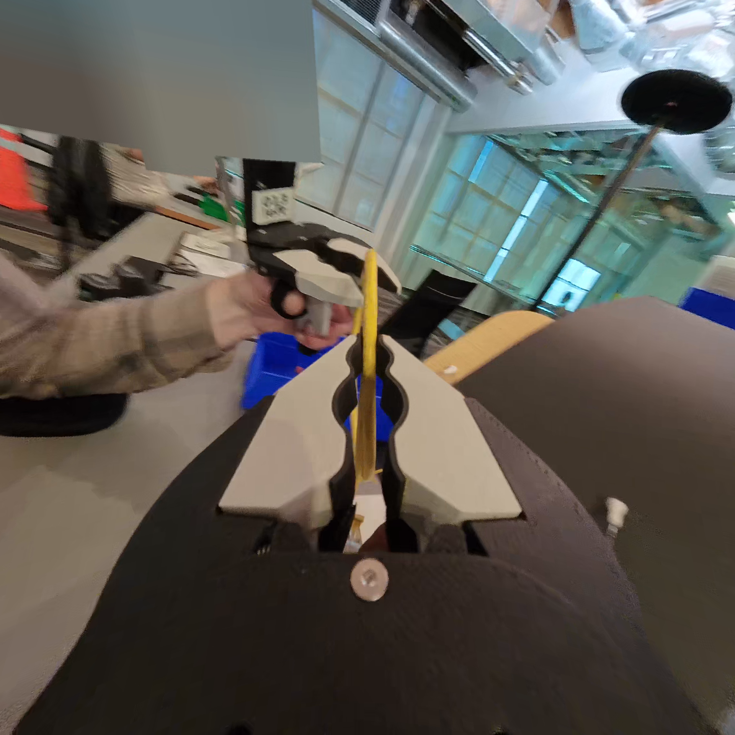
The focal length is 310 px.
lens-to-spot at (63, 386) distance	34 centimeters
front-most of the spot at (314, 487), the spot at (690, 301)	The spot at (314, 487)
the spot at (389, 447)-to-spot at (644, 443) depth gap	20 centimeters
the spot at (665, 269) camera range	439 centimeters
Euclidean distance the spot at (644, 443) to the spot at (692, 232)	576 centimeters
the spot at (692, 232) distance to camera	402 centimeters
